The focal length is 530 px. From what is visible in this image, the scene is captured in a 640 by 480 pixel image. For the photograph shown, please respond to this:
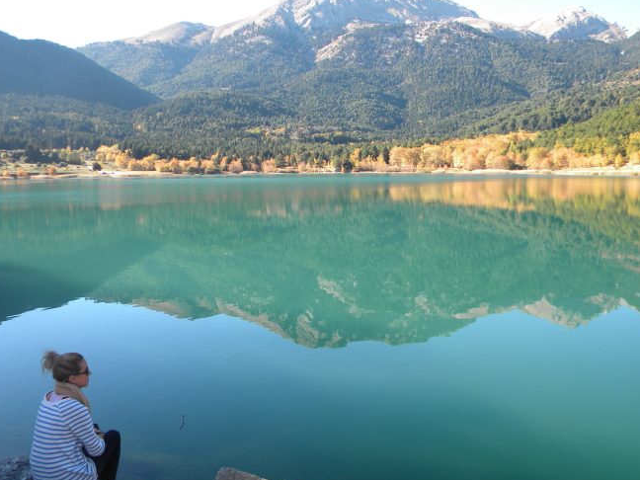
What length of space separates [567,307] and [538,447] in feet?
23.9

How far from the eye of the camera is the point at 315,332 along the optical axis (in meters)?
10.7

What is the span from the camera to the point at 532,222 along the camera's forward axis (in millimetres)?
27213

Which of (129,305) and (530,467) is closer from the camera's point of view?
(530,467)

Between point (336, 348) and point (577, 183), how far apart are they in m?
53.8

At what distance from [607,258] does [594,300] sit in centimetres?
612

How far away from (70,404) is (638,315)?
11842mm

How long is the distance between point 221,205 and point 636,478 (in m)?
35.9

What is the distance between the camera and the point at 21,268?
18.1 m

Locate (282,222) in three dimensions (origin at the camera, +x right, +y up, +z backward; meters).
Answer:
(-2.09, 0.97, -29.66)

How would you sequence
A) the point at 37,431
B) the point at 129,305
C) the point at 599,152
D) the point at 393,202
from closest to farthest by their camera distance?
the point at 37,431, the point at 129,305, the point at 393,202, the point at 599,152

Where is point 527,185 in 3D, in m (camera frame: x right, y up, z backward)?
(21.94, 5.79, -55.83)

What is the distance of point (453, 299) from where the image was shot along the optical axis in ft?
44.6

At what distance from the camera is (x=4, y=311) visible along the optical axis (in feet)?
41.4

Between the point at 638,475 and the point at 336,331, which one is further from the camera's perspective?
the point at 336,331

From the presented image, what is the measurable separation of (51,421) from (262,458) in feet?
8.57

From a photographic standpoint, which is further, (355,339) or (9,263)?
(9,263)

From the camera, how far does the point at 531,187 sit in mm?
52233

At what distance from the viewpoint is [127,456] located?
5.90 m

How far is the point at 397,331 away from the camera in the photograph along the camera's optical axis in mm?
10759

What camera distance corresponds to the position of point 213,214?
111 ft

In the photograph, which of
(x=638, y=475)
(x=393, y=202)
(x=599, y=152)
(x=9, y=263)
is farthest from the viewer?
(x=599, y=152)

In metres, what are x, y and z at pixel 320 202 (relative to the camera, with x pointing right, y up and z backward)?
(0.04, 2.89, -41.17)
